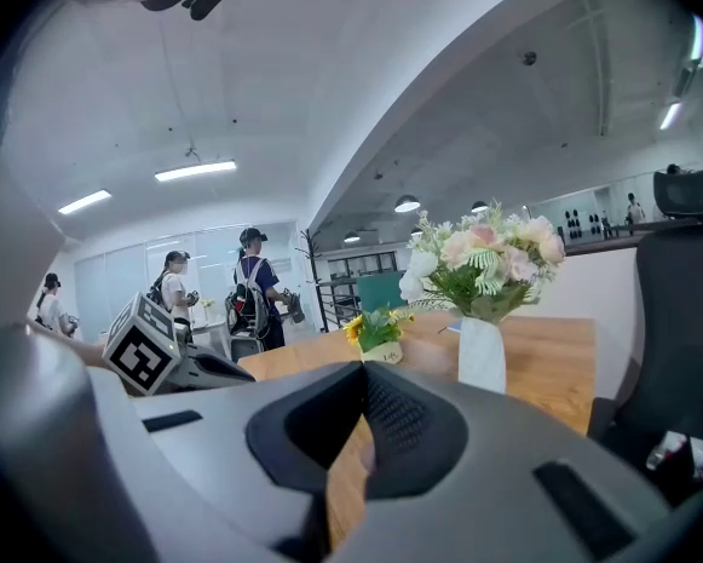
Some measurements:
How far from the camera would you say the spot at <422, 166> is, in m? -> about 3.44 meters
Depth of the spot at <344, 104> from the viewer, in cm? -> about 150 centimeters
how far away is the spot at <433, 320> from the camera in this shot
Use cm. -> about 79 centimeters
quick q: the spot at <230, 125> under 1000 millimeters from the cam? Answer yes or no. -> no
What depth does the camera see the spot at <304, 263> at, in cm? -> about 367 centimeters
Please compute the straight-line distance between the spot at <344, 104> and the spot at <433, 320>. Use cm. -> about 227 centimeters
